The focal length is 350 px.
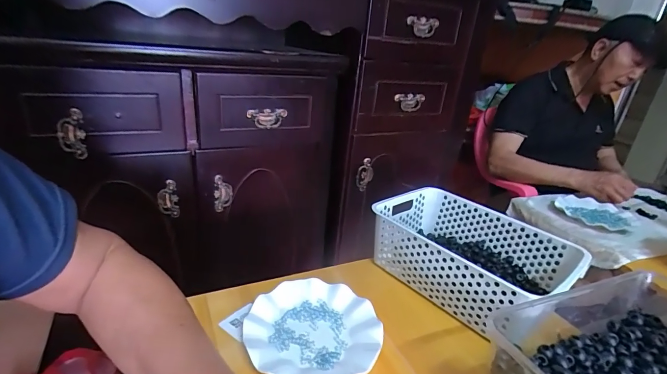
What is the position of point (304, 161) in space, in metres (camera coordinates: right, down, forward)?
(-0.069, -0.062, 0.839)

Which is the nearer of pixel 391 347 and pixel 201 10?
pixel 391 347

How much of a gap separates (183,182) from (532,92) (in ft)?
3.575

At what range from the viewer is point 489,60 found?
4.571 ft

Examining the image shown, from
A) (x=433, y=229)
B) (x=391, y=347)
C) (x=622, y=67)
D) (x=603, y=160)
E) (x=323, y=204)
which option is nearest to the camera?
(x=391, y=347)

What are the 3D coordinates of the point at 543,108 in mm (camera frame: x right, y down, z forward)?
(675, -253, 1129)

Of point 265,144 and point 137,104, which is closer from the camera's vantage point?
point 137,104

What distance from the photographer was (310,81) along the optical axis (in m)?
0.773

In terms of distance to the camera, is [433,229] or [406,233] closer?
[406,233]

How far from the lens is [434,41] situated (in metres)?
0.828

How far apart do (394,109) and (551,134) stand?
1.938 feet

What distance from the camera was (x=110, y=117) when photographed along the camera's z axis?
2.096 feet

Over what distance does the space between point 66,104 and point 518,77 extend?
129.2cm

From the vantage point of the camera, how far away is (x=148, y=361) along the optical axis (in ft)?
0.941

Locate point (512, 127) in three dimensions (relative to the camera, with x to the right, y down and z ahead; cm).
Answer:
(60.7, -20.2, 119.1)

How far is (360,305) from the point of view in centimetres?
52.8

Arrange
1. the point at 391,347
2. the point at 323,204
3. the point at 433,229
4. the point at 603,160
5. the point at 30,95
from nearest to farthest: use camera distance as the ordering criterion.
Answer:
the point at 391,347
the point at 30,95
the point at 433,229
the point at 323,204
the point at 603,160

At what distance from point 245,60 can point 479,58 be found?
1.998 ft

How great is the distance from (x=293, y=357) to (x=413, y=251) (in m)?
0.243

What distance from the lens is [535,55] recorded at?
114.9 centimetres

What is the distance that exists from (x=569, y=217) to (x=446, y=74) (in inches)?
18.87

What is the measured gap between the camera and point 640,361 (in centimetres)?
41.1

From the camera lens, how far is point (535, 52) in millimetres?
1140
